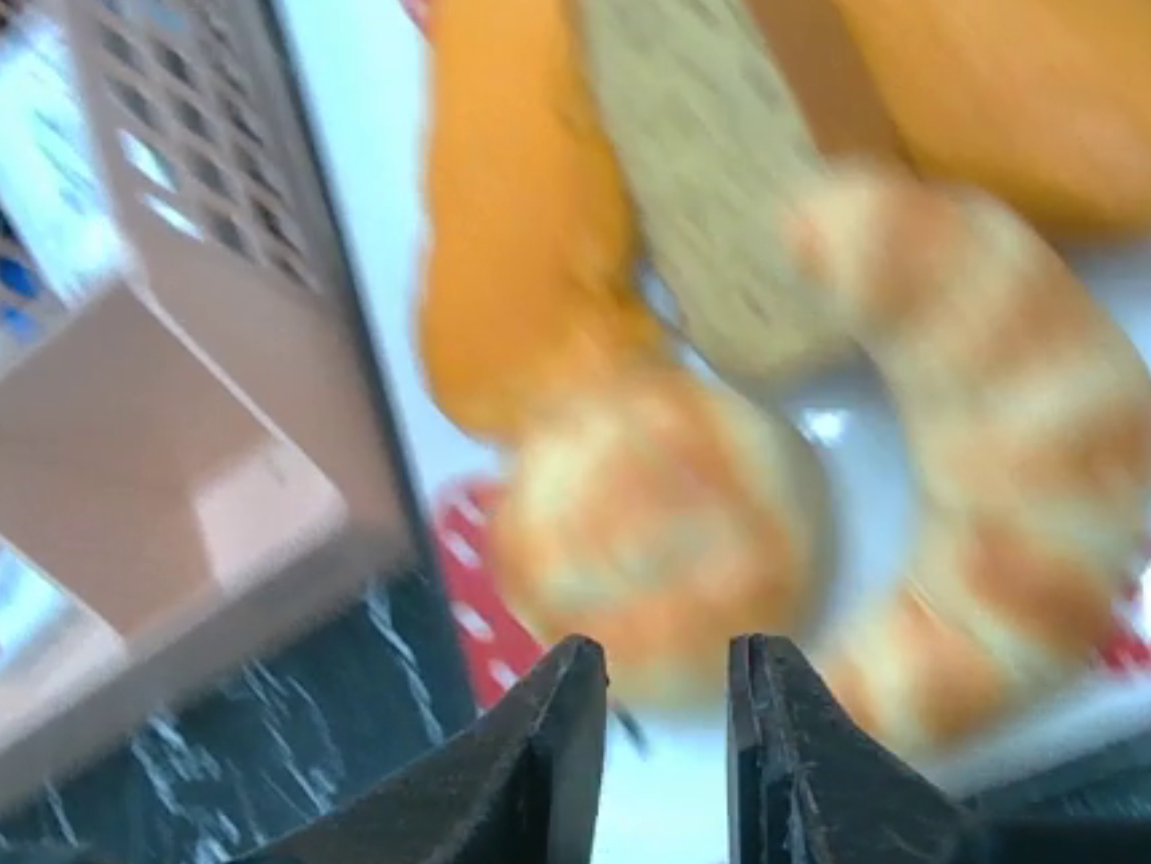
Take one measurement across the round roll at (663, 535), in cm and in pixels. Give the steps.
Real size: about 7.2 cm
Opposite edges: (529, 430), (789, 633)
Size in pixels = sqrt((789 - 529)^2 + (633 - 430)^2) = 330 px
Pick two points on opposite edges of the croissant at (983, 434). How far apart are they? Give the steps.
Real size: about 10.0 cm
Opposite edges: (971, 193), (999, 724)
Size in pixels = sqrt((999 - 971)^2 + (724 - 193)^2) = 532 px
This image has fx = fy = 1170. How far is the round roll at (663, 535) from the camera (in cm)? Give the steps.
Depth = focal length * real size / size in pixels = 1170 * 7.2 / 330 = 25.5 cm
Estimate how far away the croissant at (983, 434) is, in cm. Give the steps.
Depth = focal length * real size / size in pixels = 1170 * 10.0 / 532 = 22.0 cm
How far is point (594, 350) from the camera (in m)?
0.28
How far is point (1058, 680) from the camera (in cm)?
22.4
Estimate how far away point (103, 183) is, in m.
0.27
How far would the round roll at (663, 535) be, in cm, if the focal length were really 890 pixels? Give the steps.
Depth = focal length * real size / size in pixels = 890 * 7.2 / 330 = 19.4 cm
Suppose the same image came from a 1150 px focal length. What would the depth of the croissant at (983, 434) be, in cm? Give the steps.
Depth = focal length * real size / size in pixels = 1150 * 10.0 / 532 = 21.6 cm
